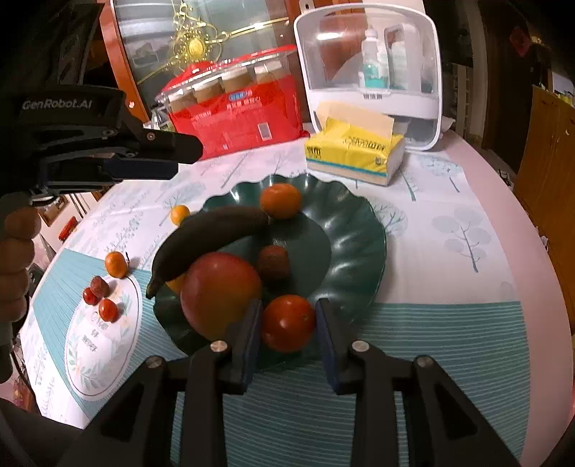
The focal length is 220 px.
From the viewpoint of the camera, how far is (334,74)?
0.966 ft

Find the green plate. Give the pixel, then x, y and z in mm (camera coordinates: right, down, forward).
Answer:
(354,233), at (65, -13, 208)

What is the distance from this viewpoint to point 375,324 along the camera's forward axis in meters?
0.157

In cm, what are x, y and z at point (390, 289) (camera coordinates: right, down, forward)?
(8.9, 3.6, 17.5)

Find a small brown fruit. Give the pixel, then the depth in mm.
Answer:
(274,262), 182 mm

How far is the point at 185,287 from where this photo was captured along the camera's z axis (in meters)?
0.140

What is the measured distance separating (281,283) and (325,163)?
203mm

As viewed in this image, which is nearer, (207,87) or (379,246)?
(379,246)

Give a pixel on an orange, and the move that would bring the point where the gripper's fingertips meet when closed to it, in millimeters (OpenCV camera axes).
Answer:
(280, 200), offset (-9, -88, 105)

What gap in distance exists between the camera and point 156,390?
0.049 m

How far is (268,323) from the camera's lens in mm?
113

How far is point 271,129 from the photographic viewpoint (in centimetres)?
41.7

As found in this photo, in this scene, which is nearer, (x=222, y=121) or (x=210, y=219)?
(x=210, y=219)

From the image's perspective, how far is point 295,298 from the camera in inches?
4.83

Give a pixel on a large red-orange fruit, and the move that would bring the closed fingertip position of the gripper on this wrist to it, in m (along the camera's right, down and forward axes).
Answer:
(219, 292), offset (-0.044, -0.008, 0.002)

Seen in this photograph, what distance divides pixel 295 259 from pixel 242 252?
0.196ft

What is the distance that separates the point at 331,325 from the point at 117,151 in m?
0.134

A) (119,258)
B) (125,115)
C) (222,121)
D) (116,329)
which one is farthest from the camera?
(222,121)

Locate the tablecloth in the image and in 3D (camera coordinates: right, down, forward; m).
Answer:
(449,334), at (0.130, 0.070, 0.132)

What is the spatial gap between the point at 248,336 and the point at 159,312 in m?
0.137

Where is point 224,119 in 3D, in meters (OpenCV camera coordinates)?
(-0.135, -0.271, 0.394)

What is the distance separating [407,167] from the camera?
0.974 feet

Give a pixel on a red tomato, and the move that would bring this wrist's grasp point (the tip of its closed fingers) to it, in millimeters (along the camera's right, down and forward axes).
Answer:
(288, 322), offset (-1, 3, -19)
